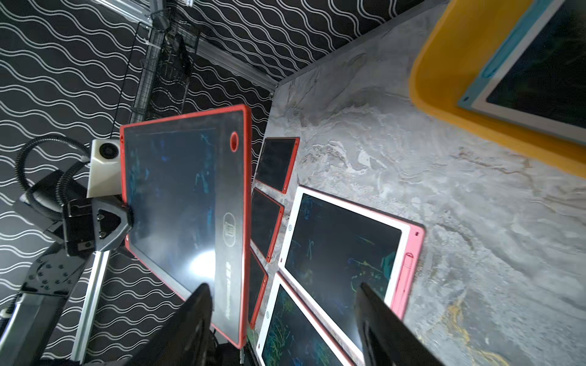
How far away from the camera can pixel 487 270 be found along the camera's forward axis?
199 mm

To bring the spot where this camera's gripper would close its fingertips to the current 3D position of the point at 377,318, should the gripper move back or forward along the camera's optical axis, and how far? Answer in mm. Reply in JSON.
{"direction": "back", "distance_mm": 17}

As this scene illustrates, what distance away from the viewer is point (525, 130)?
0.192 metres

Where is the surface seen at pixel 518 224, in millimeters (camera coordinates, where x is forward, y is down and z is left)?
(189, 39, -215)

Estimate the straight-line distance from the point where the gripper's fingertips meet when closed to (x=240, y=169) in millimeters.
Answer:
73

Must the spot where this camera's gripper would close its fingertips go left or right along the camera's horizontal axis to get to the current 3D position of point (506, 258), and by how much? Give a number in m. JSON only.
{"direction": "right", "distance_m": 0.206}

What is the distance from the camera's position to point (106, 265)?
0.637 m

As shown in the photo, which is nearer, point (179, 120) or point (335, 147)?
point (179, 120)

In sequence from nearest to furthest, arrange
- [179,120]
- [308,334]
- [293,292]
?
[179,120] → [308,334] → [293,292]

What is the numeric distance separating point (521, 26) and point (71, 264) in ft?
2.028

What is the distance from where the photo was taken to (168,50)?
54.9 centimetres

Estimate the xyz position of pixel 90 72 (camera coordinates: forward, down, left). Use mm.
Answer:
(571, -279, 544)

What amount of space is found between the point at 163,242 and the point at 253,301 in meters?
0.452

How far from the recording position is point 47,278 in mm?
291

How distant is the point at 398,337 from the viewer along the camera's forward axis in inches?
2.63

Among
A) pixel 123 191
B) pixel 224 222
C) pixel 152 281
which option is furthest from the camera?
pixel 152 281

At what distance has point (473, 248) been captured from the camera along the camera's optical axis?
8.31 inches

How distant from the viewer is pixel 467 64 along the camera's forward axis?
9.15 inches

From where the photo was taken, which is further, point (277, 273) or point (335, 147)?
point (277, 273)

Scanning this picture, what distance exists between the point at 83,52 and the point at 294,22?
22.80 inches

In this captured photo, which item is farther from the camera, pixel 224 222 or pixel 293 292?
pixel 293 292

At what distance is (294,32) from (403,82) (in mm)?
314

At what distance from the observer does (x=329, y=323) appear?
343mm

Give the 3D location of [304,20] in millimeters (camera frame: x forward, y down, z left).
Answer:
(459, -333, -43)

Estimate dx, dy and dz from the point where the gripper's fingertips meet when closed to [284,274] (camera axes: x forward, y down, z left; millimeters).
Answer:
(382, 155, 2)

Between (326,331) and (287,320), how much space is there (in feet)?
0.378

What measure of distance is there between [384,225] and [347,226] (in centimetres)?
6.7
